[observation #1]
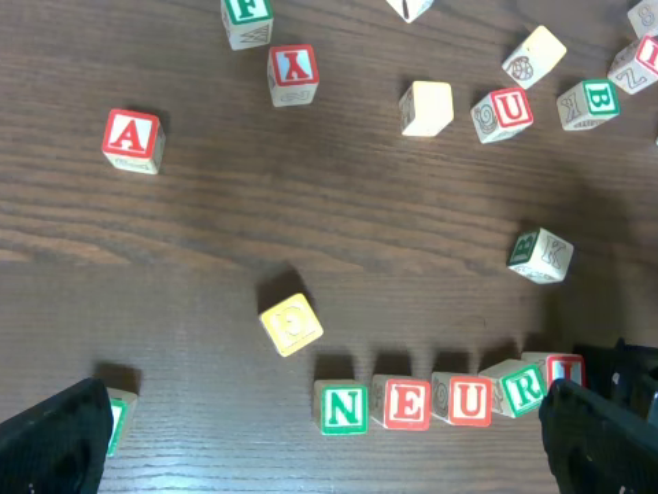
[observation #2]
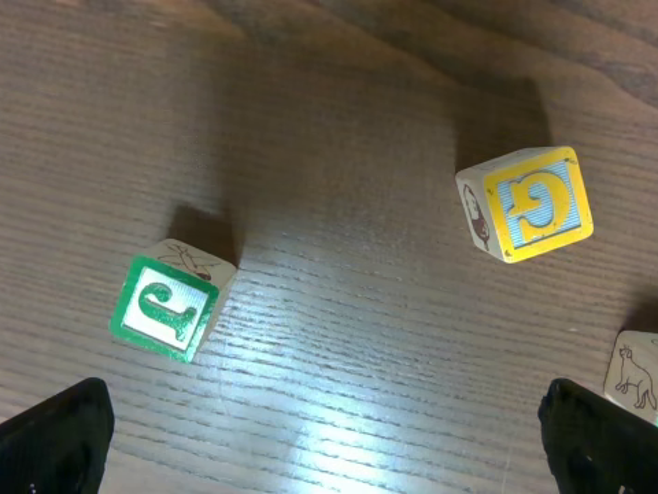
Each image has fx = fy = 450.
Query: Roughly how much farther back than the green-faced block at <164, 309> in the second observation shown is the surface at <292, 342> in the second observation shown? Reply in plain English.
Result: Depth difference is 3.5 cm.
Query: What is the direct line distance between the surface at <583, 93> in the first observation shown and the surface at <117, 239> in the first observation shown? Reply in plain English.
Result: Roughly 36.8 cm.
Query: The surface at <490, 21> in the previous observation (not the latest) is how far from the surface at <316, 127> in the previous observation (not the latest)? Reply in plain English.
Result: Close to 18.8 cm.
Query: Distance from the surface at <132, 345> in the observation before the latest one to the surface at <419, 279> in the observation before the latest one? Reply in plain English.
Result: Roughly 20.5 cm in a straight line.
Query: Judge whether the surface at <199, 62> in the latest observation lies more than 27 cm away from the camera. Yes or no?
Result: no
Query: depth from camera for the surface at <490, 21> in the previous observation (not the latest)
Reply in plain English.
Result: Estimated at 38.3 cm.
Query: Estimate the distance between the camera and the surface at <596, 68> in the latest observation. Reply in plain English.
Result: I'd estimate 16.1 cm.
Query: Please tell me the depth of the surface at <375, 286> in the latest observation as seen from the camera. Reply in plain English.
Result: About 17.5 cm.
